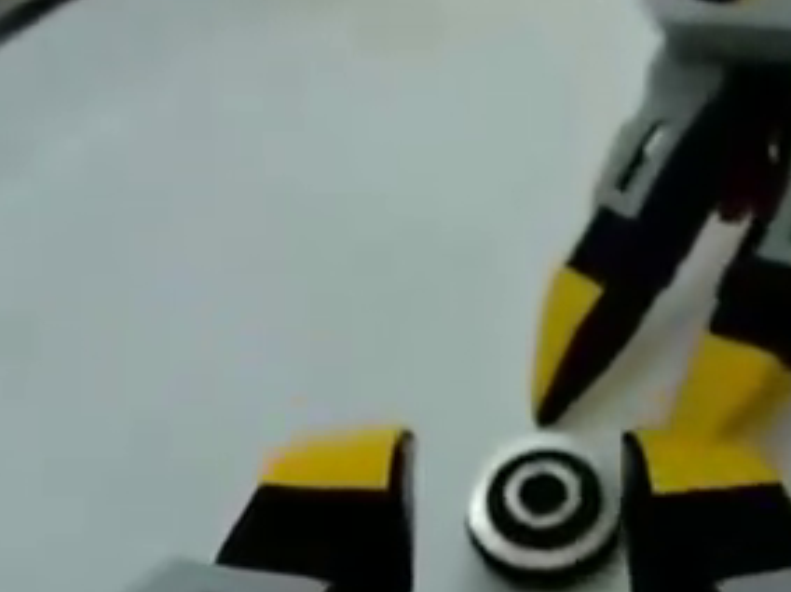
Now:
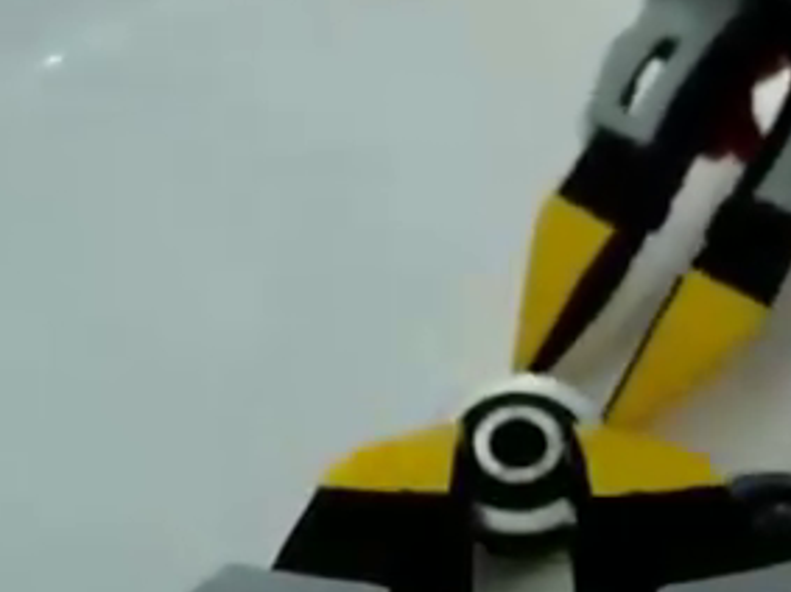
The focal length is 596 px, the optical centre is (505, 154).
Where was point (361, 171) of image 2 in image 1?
[394, 248]
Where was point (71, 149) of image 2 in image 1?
[106, 239]
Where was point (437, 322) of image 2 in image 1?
[483, 392]
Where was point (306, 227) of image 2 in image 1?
[349, 309]
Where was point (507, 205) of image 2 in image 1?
[535, 271]
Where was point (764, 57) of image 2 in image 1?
[764, 121]
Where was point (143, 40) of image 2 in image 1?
[160, 116]
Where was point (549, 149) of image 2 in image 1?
[568, 209]
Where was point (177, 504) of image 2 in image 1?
hidden
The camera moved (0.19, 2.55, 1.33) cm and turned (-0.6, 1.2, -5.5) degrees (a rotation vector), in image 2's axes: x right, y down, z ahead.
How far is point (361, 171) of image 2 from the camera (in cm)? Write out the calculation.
Same point in image 1: (394, 248)
Lens distortion: small
Corrected for the turn = (394, 248) rotated by (0.6, -1.2, 5.5) degrees = (373, 230)
Parallax in y = 230 - 171 = 59 px
Pixels from centre = 230 - 154 = 76 px
Depth = (focal length * move down - pixels from centre * move ahead) / parallax = (596 * 2.55 - 76 * 1.33) / 59 = (1519.8 - 101.08) / 59 = 1418.72 / 59 = 24.0 cm
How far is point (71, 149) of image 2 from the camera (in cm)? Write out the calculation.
Same point in image 1: (106, 239)
Lens distortion: too large to triangulate
Depth by eye ~ 25.5 cm
